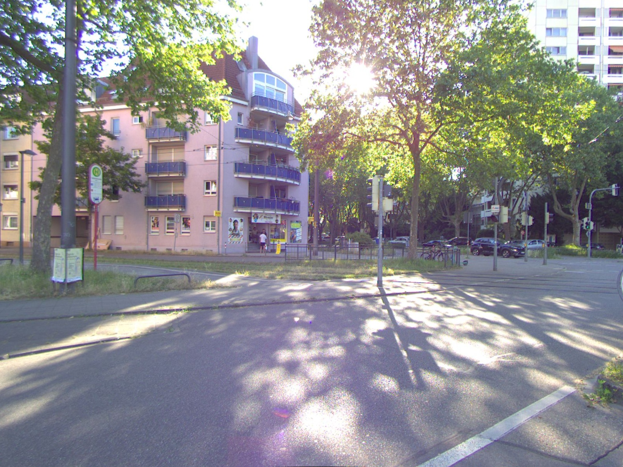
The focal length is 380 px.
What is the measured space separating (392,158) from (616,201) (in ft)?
129

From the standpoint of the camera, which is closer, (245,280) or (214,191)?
(245,280)

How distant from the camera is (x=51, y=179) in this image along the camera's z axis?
494 inches

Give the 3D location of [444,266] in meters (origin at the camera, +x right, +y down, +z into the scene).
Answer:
(6.63, 1.57, 18.90)

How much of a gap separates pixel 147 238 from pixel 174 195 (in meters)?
4.55

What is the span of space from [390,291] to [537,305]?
3.65m

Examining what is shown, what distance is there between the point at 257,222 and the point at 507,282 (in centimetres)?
2454

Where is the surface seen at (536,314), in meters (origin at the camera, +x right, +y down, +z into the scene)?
(4.59, 1.59, 7.69)

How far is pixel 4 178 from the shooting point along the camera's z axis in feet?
124

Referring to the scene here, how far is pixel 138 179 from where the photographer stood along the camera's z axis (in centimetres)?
3128

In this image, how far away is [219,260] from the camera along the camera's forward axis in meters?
20.9

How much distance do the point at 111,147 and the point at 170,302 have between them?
24.6 metres

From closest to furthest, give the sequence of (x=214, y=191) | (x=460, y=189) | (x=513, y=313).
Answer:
(x=513, y=313), (x=214, y=191), (x=460, y=189)

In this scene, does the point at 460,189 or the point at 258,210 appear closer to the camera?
the point at 258,210

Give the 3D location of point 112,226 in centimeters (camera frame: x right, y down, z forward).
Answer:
(-1739, -59, 3399)

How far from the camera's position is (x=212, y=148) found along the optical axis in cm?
3132

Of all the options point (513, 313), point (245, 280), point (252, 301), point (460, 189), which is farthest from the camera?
point (460, 189)

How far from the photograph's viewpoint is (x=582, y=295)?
10.2 metres

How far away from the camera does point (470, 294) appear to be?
1041 cm

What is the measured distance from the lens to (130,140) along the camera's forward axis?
33.4m

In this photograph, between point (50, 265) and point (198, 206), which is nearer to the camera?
point (50, 265)

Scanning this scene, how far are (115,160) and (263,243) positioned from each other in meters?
13.3

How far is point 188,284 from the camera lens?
11.7 metres
